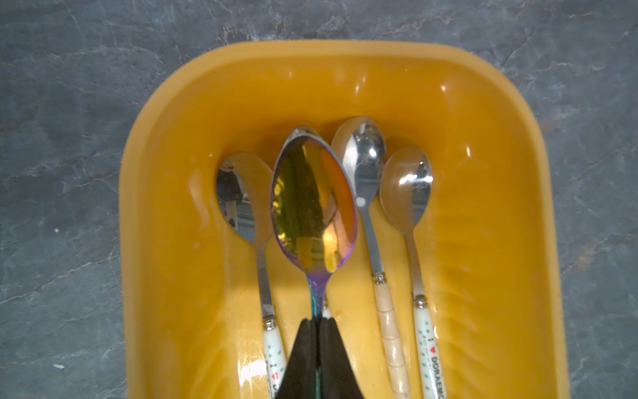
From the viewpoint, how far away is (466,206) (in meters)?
0.127

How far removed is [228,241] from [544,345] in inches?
6.25

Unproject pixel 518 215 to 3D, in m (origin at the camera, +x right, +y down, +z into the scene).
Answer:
(0.092, 0.006, 0.101)

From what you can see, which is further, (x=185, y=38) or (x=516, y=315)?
(x=185, y=38)

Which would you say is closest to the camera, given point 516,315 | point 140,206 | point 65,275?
point 140,206

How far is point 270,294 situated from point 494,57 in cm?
22.7

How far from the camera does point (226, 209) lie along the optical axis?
4.87 inches

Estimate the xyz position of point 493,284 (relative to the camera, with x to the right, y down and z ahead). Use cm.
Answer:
(9.2, 4.0, 11.6)

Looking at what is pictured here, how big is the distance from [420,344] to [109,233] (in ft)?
0.667

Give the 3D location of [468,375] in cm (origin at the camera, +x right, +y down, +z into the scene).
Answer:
(9.2, 9.9, 13.5)

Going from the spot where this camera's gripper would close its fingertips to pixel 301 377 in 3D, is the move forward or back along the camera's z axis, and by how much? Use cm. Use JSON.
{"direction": "back", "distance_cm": 3.3}

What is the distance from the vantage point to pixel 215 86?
0.084 m

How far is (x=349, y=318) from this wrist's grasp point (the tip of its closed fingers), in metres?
0.057

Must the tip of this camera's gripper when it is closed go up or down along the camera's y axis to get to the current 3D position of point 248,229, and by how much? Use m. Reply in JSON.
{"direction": "up", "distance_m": 0.036}

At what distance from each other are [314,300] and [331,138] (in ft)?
0.291

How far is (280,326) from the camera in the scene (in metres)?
0.137

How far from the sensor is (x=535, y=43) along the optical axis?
173 mm

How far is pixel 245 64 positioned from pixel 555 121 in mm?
232

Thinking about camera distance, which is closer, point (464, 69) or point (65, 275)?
point (464, 69)

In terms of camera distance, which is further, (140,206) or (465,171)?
(465,171)

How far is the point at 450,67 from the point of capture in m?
0.092

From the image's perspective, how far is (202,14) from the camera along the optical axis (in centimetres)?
14.2

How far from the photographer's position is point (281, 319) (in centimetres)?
13.7

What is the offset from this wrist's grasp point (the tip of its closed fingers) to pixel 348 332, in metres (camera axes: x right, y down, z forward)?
(0.020, 0.028, 0.049)

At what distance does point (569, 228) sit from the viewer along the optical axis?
0.173m

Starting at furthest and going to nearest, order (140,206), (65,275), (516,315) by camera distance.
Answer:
(65,275)
(516,315)
(140,206)

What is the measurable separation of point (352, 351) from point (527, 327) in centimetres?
9.2
